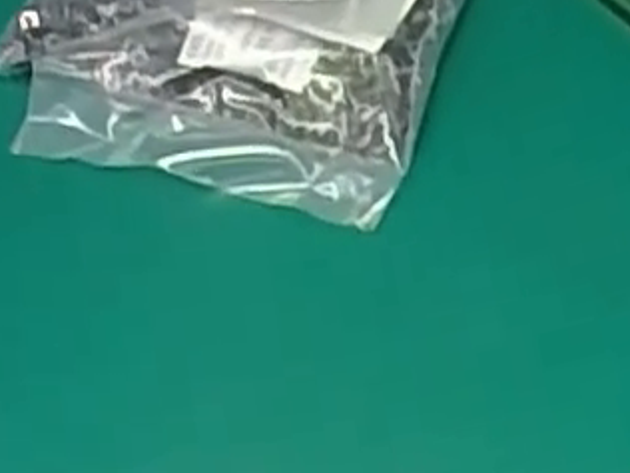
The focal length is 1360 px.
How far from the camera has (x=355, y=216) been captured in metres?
0.42

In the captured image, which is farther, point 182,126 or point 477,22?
point 477,22

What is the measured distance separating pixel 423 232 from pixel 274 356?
7.9cm

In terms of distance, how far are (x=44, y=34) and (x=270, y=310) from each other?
0.12 metres

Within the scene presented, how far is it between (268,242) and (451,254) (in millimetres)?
59

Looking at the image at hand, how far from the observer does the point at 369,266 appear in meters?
0.43

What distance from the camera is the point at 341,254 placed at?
0.43 metres

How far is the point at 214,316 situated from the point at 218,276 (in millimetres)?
20

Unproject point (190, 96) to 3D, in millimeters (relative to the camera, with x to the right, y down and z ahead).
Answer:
(-40, -45, 441)

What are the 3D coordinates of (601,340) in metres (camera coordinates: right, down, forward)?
(0.096, 0.035, 0.458)

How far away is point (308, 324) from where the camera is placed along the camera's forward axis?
463 mm

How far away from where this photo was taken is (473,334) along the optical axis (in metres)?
0.46

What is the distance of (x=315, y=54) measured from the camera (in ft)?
1.46

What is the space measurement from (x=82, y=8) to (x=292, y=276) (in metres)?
0.12

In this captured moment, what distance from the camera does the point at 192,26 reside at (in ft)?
1.49

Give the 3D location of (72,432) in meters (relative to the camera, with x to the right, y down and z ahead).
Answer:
(-0.098, 0.079, 0.549)

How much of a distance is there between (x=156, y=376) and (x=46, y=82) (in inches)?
4.70

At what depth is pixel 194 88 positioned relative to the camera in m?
0.44

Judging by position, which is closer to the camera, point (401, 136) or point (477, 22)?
point (401, 136)

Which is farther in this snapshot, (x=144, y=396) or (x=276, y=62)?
(x=144, y=396)

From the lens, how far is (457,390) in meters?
0.47
